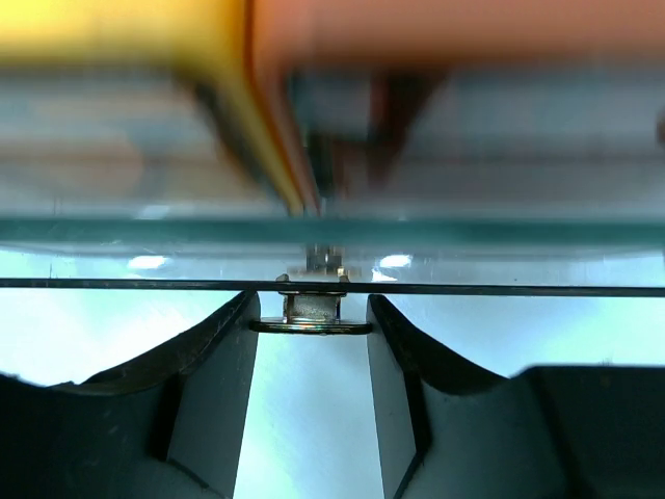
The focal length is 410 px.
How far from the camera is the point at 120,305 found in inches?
10.17

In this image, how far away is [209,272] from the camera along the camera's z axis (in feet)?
0.836

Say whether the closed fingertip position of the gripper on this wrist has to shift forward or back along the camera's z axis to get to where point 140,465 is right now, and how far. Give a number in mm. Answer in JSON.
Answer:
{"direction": "back", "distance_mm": 104}

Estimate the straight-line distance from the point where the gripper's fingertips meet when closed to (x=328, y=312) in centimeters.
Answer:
1.2

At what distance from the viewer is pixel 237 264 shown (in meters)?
0.254

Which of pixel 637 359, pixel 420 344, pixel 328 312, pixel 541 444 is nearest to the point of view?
pixel 541 444

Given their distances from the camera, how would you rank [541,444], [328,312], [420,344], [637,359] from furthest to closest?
[637,359], [328,312], [420,344], [541,444]

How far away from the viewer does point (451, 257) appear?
256 millimetres

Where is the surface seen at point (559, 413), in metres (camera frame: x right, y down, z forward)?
(0.018, 0.012, 0.031)

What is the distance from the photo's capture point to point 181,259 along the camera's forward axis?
255 millimetres

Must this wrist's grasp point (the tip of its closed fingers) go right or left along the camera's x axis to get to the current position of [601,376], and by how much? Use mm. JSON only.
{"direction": "right", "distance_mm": 28}

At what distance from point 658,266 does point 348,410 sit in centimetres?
21.6

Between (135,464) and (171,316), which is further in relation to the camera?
(171,316)

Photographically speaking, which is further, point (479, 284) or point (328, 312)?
point (479, 284)

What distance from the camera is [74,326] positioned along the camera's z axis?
258 millimetres

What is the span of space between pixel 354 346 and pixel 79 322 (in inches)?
9.22

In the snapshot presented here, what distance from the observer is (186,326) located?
256 mm

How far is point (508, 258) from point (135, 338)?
0.792 ft

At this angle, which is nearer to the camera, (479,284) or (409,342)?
(409,342)

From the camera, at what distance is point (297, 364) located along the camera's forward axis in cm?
25.3

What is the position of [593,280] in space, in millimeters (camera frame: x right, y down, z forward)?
(168, 15, 255)

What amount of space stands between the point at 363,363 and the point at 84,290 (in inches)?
9.45

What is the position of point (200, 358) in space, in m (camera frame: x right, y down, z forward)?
(-0.027, 0.022, 0.087)

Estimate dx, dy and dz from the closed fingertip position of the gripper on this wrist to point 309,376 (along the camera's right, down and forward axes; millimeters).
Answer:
(-7, 58, 103)

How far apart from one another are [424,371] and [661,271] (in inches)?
10.35

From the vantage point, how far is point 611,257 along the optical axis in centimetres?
25.6
